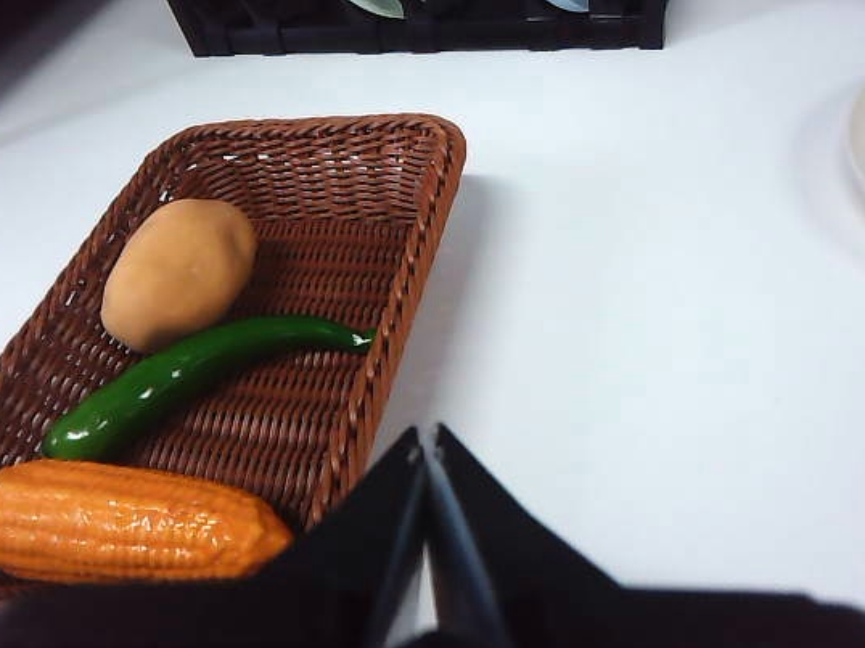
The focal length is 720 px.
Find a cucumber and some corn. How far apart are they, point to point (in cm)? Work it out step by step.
Cucumber: at (182, 380), depth ≈ 34.2 cm
Corn: at (118, 521), depth ≈ 27.6 cm
Offset in the image plane ≈ 4.7 cm
Depth offset = 34.2 − 27.6 = 6.6 cm
Total distance = √(offset in the image plane² + depth offset²) = √(4.7² + 6.6²) = 8.1 cm
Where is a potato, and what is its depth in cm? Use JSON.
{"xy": [177, 269], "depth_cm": 34.4}
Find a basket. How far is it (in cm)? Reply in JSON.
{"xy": [412, 251], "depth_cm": 33.0}
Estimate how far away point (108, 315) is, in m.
0.348
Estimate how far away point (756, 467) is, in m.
0.298
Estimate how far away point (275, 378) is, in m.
0.362
